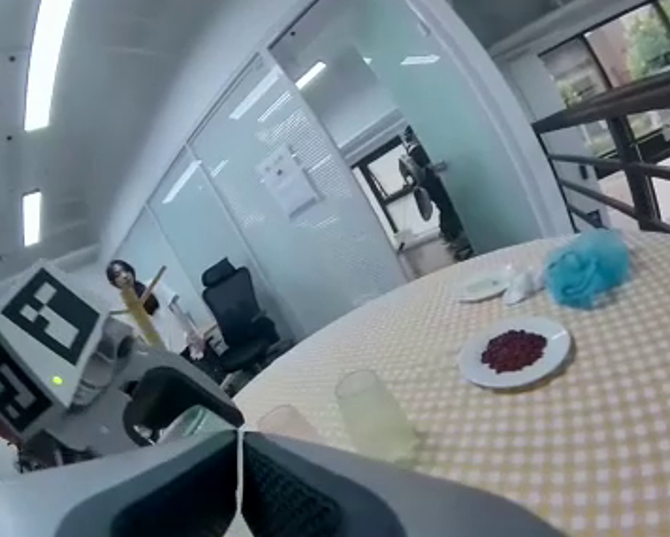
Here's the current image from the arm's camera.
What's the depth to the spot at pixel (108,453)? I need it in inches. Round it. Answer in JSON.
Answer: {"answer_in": 4}
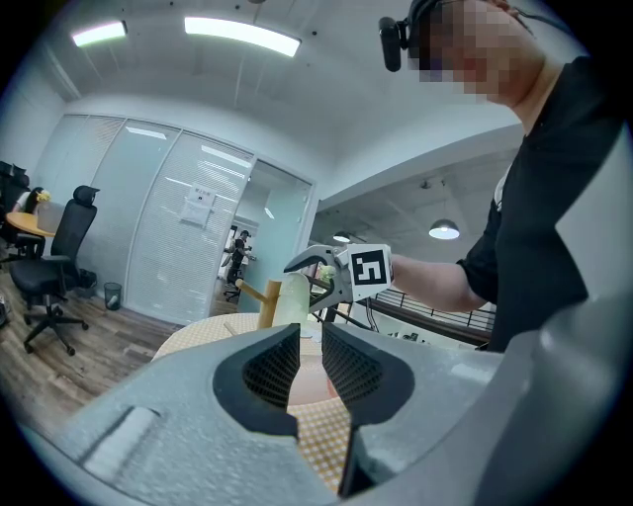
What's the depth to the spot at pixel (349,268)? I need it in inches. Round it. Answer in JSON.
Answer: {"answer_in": 9}
